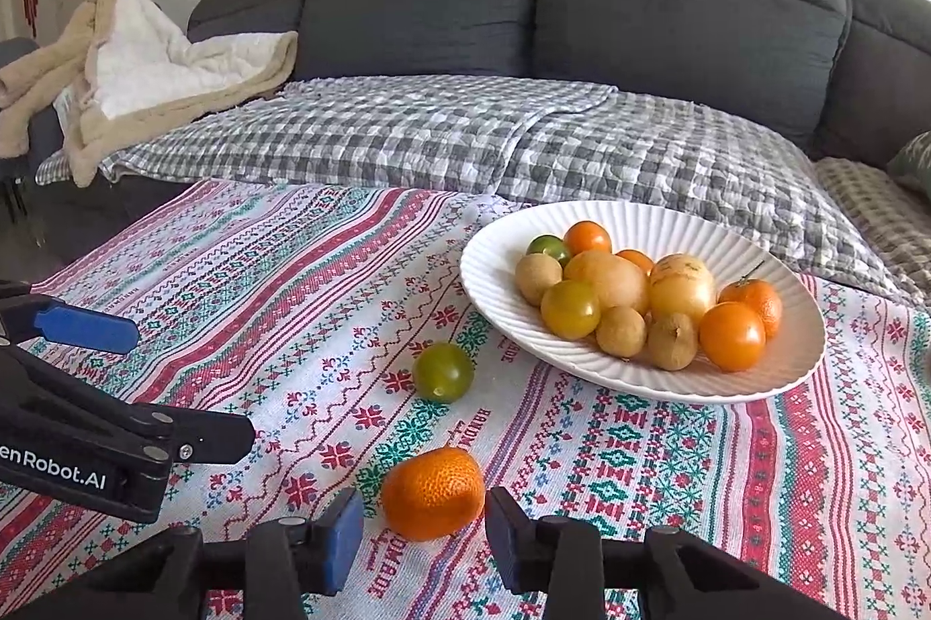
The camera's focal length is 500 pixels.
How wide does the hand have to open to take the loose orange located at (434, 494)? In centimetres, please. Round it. Roughly 4 cm
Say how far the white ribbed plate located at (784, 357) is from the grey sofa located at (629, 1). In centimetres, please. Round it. Roughly 80 cm
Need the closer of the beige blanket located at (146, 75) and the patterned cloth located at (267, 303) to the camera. The patterned cloth
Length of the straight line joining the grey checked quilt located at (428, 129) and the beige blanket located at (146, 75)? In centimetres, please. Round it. Roughly 96 cm
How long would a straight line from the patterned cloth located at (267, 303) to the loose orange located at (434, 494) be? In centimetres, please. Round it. Roughly 21 cm
